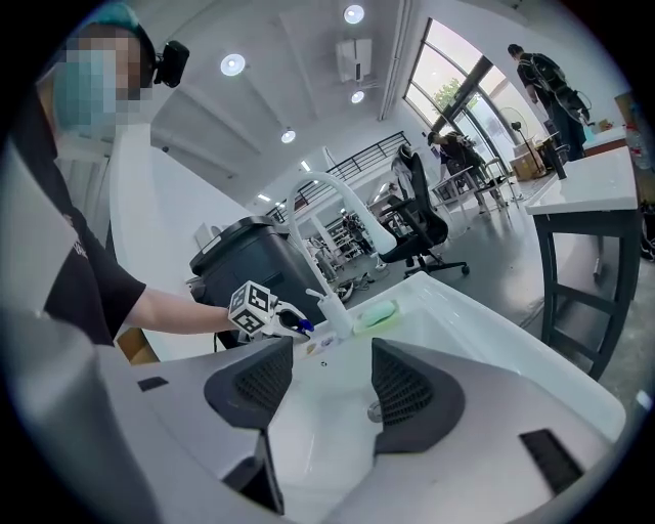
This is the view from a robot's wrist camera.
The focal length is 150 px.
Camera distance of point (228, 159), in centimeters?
434.8 cm.
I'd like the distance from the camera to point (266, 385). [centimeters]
7.7 cm.
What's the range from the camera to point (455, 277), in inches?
41.8 in.
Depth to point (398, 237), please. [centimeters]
141.1 cm.
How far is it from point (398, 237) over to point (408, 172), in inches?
23.6 in.
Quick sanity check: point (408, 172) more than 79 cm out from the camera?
Yep.
